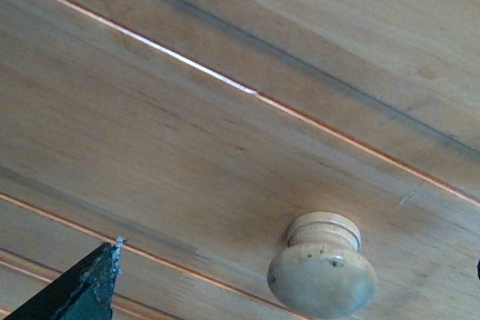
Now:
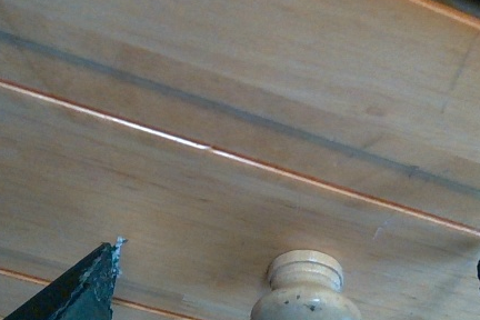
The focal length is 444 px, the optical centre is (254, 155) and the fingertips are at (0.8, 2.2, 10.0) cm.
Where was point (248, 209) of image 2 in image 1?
[280, 162]
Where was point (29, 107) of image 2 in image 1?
[86, 29]
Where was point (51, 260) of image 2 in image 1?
[72, 196]
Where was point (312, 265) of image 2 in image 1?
[334, 226]
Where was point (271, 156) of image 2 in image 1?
[315, 109]
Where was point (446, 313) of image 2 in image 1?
[451, 296]
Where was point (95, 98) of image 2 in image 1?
[153, 27]
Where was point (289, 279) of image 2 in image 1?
[310, 237]
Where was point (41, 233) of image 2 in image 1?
[69, 166]
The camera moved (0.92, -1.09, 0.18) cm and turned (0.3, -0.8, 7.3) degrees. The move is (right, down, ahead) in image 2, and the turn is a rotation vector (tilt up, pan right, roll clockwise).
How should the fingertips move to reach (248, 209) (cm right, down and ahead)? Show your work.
In image 1: (280, 162)
Lens distortion: small
With the camera's turn undone = (280, 162) rotated by (-0.3, 0.8, -7.3) degrees = (287, 161)
Disparity in y = 161 − 209 = -48 px
Pixels from centre = 161 − 155 = 6 px
Depth = (focal length × move down − pixels from centre × move ahead) ÷ disparity = (444 × (-1.09) − 6 × 0.18) ÷ (-48) = (-483.96 − 1.08) ÷ (-48) = -485.04 ÷ (-48) = 10.1 cm
Right of the camera = (x − centre x) × depth ÷ focal length = (248 − 254) × 10.1 ÷ 444 = -0.1 cm
Down from the camera = (y − centre y) × depth ÷ focal length = (209 − 155) × 10.1 ÷ 444 = 1.2 cm
Offset = (right, down, depth) − fingertips = (-0.1, 1.2, 10.1) − (0.8, 2.2, 10.0) = (-0.9, -1.0, 0.1) cm
Would the fingertips close on that exact spot? maybe
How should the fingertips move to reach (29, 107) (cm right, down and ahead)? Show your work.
In image 1: (86, 29)
Lens distortion: small
With the camera's turn undone = (86, 29) rotated by (-0.3, 0.8, -7.3) degrees = (79, 54)
Disparity in y = 54 − 107 = -53 px
Pixels from centre = 54 − 155 = -101 px
Depth = (focal length × move down − pixels from centre × move ahead) ÷ disparity = (444 × (-1.09) − (-101) × 0.18) ÷ (-53) = (-483.96 − (-18.18)) ÷ (-53) = -465.78 ÷ (-53) = 8.8 cm
Right of the camera = (x − centre x) × depth ÷ focal length = (29 − 254) × 8.8 ÷ 444 = -4.5 cm
Down from the camera = (y − centre y) × depth ÷ focal length = (107 − 155) × 8.8 ÷ 444 = -1.0 cm
Offset = (right, down, depth) − fingertips = (-4.5, -1.0, 8.8) − (0.8, 2.2, 10.0) = (-5.3, -3.2, -1.2) cm
Would the fingertips close on that exact spot? no
